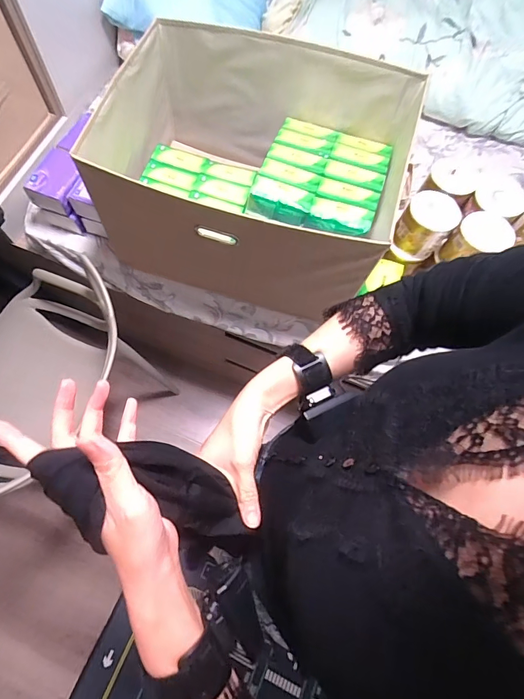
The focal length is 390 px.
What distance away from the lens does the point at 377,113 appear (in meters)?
0.898

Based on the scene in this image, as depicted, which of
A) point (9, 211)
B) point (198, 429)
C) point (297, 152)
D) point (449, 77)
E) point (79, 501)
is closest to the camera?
point (79, 501)

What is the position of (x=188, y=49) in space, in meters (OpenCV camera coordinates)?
(-0.174, -0.690, 0.858)

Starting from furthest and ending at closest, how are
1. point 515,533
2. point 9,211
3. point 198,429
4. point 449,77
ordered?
point 198,429, point 449,77, point 9,211, point 515,533

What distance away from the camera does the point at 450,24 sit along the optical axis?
121.1 centimetres

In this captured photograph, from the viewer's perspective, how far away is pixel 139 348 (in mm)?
1505

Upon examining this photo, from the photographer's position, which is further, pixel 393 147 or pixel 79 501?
pixel 393 147

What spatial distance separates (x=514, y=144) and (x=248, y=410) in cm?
132.7

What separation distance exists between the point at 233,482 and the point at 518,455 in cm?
24.4

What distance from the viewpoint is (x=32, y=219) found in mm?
996

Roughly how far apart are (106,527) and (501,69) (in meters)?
1.545

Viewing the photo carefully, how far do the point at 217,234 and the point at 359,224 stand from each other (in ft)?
1.043

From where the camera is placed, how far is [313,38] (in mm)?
1374

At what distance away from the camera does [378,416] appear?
11.71 inches

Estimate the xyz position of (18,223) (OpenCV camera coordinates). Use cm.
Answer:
(-72.0, -37.3, 105.4)

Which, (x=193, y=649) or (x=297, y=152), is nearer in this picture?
(x=193, y=649)

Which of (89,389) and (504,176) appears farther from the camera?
(504,176)

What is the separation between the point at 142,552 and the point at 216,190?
2.815ft

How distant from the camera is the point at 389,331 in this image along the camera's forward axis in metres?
0.417

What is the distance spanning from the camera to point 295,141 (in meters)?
0.909

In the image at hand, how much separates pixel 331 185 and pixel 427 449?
29.20 inches

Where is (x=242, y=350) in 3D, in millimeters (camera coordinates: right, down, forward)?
(-69, 0, 1199)

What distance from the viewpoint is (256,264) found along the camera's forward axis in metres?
0.772
